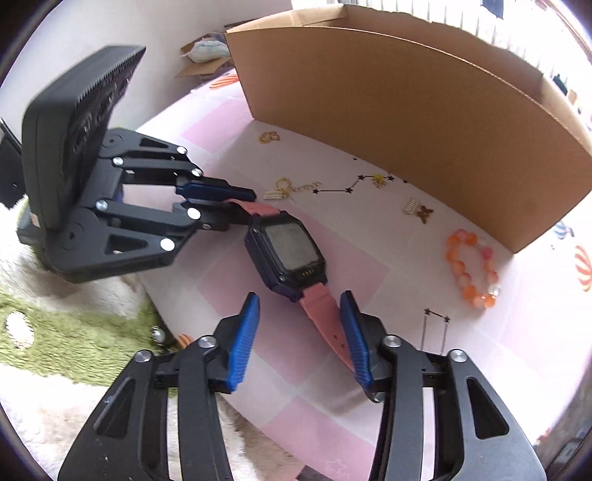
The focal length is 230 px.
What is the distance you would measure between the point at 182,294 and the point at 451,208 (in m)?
0.223

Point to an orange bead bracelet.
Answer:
[472,270]

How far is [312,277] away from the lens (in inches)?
4.96

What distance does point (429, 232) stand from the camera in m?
0.148

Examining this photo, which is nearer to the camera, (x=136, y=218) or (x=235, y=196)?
(x=136, y=218)

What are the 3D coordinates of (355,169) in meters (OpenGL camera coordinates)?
(0.046, 0.064, -0.183)

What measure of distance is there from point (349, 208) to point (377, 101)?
0.084 meters

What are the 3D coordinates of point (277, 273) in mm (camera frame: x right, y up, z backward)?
(-13, -16, -119)

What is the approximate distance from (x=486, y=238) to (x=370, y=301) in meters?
0.115

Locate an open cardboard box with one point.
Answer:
(407,130)

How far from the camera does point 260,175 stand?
7.60 inches

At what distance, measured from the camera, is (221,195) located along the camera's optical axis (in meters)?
0.149

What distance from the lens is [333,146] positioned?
0.654ft

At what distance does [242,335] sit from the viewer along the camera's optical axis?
88 mm

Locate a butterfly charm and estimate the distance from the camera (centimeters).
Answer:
(424, 214), 15.6 centimeters

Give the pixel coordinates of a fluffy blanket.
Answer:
(74,333)

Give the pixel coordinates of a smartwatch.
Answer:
[289, 248]

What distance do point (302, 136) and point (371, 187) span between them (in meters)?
0.093

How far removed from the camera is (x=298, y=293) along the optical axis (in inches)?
4.77

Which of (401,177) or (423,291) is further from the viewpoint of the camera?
(401,177)

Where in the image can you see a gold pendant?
(269, 138)

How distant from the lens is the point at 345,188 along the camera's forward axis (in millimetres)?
175

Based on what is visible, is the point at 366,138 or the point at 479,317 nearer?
the point at 479,317
